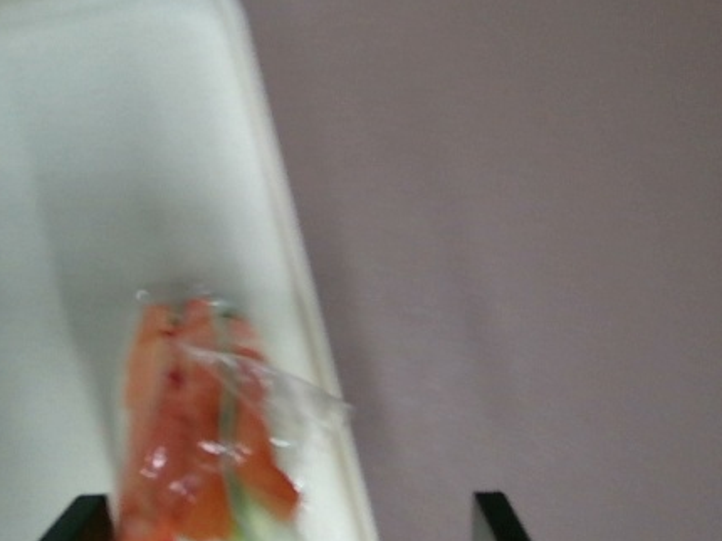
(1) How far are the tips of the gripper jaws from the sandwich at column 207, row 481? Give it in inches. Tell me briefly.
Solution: 1.1 inches.
